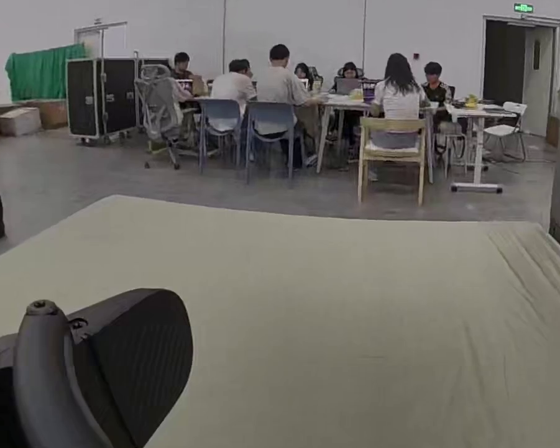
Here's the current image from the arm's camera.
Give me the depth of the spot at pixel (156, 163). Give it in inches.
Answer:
167.1 inches.
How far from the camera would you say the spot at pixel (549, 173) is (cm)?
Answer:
319.1 centimetres.
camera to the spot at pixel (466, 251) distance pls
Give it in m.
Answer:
1.074 metres.
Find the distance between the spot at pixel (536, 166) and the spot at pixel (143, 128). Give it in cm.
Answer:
635.2 centimetres.
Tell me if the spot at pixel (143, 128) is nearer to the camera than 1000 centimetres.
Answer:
Yes.
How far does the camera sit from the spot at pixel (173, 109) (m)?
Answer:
3.749 metres.
